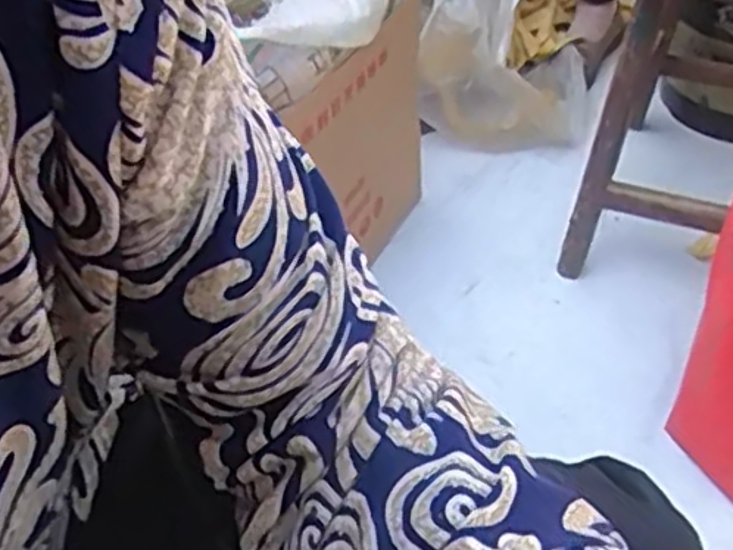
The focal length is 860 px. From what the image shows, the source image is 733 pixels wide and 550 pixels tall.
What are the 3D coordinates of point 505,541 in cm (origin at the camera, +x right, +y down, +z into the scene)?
(4.3, 8.2, 26.9)

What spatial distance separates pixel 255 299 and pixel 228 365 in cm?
3.0

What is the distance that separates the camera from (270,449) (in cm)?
31.0

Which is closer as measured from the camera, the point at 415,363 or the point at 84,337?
the point at 84,337

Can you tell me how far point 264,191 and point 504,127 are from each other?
97.1 cm

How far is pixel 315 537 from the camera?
303 millimetres

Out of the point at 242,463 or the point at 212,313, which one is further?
the point at 242,463

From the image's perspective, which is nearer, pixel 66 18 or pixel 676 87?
pixel 66 18

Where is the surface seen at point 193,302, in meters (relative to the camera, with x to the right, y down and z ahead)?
(-0.052, 0.008, 0.267)

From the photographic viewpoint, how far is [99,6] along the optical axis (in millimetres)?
203

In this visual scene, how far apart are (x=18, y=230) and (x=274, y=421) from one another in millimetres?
116

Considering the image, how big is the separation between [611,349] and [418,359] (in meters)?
0.681

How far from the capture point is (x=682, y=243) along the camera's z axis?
3.400ft

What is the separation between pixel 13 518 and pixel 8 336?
93mm

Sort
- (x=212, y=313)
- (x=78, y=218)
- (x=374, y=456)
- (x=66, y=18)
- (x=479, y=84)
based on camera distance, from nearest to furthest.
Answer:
(x=66, y=18), (x=78, y=218), (x=212, y=313), (x=374, y=456), (x=479, y=84)

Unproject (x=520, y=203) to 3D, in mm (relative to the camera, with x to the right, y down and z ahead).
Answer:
(207, -96, 1147)

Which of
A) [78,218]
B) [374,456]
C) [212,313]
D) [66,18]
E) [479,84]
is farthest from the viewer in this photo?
[479,84]

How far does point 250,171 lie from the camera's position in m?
0.256

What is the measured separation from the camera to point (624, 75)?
0.853 meters

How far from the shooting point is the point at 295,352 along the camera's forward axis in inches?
11.38

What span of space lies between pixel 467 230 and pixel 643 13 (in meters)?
0.401

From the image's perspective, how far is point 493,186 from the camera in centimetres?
116.9

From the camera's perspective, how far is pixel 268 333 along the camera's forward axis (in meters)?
0.284
